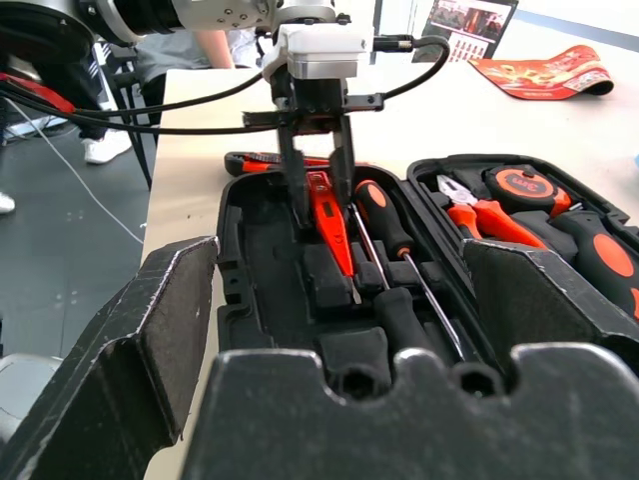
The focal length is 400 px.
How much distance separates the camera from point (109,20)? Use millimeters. Roughly 276 mm.
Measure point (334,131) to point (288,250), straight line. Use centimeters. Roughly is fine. Estimated: 9 cm.
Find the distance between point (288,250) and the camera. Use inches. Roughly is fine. It's roughly 11 in from the lens.
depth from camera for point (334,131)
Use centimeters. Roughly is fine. Close to 29 cm.
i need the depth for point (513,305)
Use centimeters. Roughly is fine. Depth: 8 cm.
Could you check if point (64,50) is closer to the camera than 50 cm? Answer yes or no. Yes.
